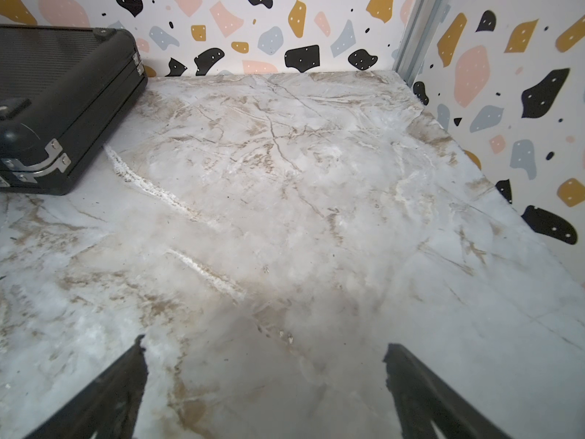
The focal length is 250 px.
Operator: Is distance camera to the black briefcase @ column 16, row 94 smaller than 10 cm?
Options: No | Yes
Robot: No
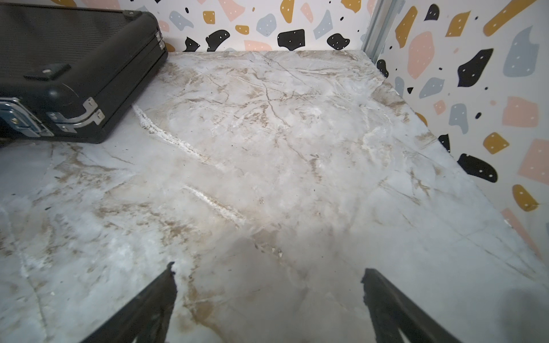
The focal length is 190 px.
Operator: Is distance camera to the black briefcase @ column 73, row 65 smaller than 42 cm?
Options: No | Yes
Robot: Yes
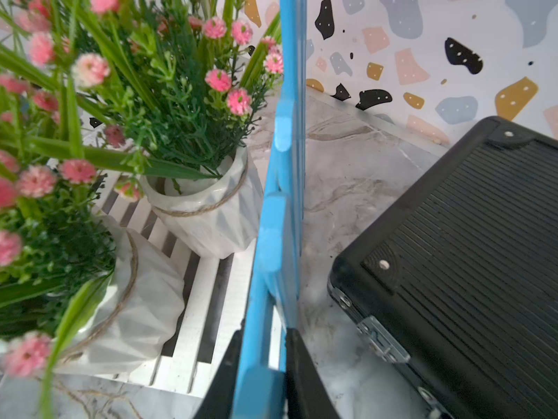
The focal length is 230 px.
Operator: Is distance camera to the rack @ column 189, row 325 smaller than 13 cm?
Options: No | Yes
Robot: No
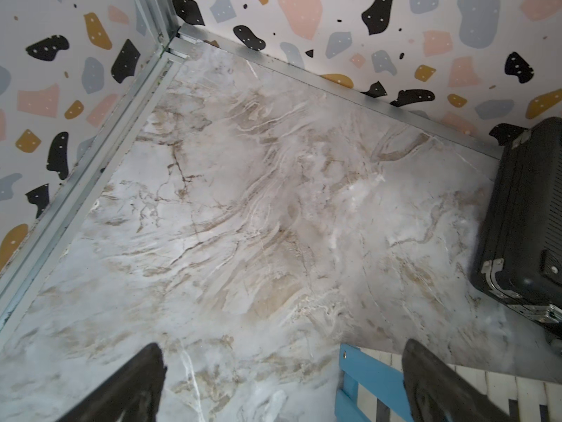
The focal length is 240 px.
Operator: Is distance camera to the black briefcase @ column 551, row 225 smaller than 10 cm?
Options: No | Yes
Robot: No
